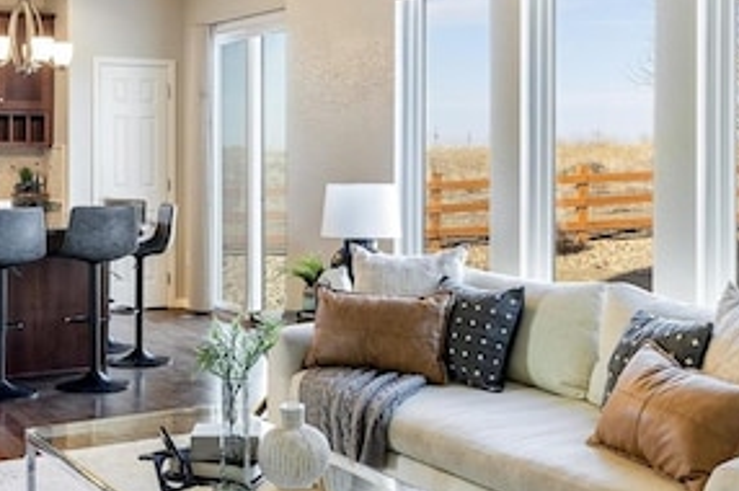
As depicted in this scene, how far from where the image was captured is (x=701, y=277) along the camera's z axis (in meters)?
4.18

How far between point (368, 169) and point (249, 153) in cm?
295

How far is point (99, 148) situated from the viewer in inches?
345

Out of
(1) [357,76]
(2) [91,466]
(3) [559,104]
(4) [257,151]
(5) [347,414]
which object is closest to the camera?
(2) [91,466]

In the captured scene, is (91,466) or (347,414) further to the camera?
(347,414)

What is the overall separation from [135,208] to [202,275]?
2732mm

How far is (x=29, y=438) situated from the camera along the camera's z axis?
134 inches

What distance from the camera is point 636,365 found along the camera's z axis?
10.9 feet

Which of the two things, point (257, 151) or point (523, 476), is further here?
point (257, 151)

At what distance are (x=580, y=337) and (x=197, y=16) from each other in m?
5.86

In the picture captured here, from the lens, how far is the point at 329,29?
605 centimetres

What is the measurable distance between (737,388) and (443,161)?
2665 mm

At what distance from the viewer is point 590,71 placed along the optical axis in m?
4.67

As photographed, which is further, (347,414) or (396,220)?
(396,220)

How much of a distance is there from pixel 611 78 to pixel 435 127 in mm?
1156

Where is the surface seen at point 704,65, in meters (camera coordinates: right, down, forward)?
(1.26, -0.68, 4.15)

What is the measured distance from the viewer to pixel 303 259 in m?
5.96

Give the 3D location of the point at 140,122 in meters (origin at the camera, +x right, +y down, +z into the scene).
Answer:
(-1.95, -1.05, 8.95)

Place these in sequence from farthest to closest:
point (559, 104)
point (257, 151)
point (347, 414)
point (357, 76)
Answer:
point (257, 151)
point (357, 76)
point (559, 104)
point (347, 414)

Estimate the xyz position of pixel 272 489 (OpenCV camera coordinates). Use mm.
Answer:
(-262, 649, 2877)

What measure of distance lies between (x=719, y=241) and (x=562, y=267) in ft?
2.72

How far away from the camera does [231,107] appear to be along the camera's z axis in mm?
8798

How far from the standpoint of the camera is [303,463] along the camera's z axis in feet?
9.43
